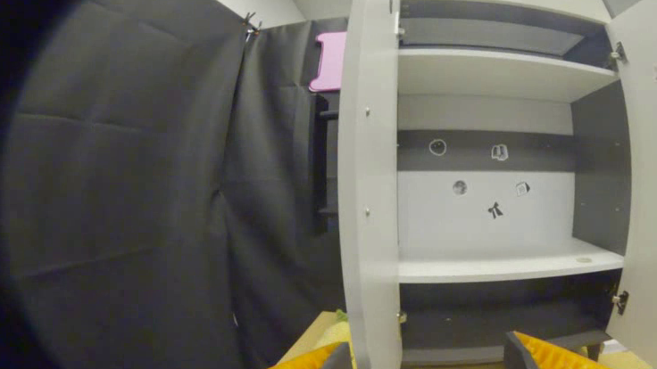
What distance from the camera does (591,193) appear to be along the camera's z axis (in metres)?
0.400

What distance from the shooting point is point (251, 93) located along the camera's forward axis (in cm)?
94.3

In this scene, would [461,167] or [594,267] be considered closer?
[594,267]

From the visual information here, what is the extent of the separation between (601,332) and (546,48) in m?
0.740

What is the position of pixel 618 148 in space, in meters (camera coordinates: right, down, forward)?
(0.488, -0.088, 0.300)

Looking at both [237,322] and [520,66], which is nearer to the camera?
[520,66]

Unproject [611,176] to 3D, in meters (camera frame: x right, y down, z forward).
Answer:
(0.500, -0.029, 0.328)

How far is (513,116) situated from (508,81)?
0.444 feet

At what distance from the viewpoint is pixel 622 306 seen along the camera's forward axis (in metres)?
0.238

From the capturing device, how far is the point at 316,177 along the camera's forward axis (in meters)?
0.724

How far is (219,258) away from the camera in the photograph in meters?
0.967

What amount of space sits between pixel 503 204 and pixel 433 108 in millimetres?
303

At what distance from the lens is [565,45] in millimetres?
417

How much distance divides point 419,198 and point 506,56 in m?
0.385

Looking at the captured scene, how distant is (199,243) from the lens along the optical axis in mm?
906

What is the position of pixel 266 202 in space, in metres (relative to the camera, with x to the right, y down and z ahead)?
(-0.214, 0.066, 0.959)

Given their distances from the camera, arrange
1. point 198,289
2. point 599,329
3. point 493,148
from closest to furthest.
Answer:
point 599,329 → point 493,148 → point 198,289

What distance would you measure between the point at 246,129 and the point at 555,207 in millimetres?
973

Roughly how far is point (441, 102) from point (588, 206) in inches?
16.82

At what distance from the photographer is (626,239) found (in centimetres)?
27.0

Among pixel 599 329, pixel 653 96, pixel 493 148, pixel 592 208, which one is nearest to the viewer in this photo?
pixel 653 96

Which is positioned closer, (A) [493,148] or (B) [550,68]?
(B) [550,68]

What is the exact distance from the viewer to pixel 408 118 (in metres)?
0.606
